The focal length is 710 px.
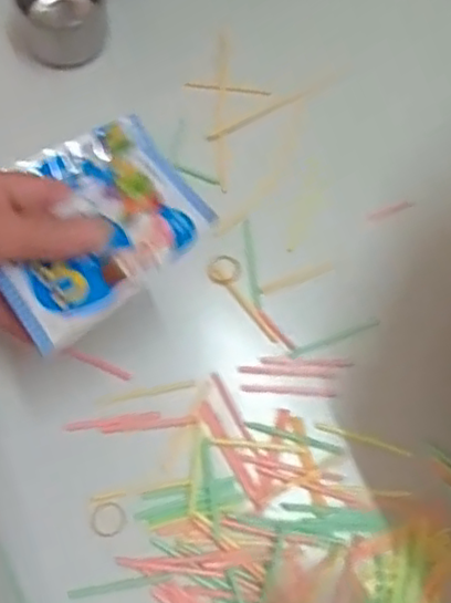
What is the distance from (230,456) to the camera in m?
0.439

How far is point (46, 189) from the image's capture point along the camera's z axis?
35.6 centimetres

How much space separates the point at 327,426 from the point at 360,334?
6.5 cm

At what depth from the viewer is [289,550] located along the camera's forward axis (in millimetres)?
430

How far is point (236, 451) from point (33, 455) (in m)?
0.125

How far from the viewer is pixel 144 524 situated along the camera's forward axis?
16.71 inches

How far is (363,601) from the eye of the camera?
16.78 inches

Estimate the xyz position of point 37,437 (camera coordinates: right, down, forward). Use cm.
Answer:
(-11.8, 8.5, 42.9)

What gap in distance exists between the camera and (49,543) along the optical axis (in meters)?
0.422

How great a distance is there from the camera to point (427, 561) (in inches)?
17.18

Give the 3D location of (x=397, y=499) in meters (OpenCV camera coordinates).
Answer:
(0.103, 0.121, 0.444)

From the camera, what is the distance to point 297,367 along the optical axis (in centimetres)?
46.3

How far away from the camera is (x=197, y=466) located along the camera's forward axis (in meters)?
0.437

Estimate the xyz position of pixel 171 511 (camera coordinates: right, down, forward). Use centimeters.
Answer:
(-3.4, 12.7, 42.7)

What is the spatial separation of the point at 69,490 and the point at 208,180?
0.221 meters

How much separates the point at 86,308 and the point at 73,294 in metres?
0.012

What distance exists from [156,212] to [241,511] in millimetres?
197

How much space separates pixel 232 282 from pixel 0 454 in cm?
18.4
